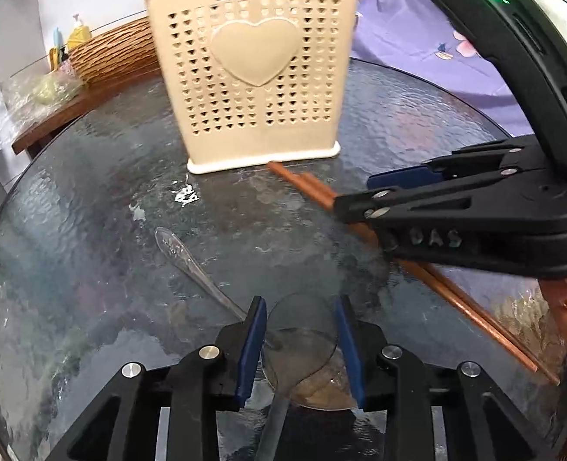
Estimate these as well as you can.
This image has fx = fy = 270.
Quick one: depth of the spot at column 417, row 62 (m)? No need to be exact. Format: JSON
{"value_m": 0.52}
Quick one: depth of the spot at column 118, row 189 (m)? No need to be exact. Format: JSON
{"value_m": 0.21}
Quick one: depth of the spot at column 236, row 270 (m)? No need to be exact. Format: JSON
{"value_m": 0.16}
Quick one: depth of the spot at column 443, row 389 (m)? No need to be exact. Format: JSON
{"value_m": 0.06}
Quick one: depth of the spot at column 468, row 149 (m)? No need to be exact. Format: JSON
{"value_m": 0.13}
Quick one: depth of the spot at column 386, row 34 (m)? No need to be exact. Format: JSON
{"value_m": 0.56}
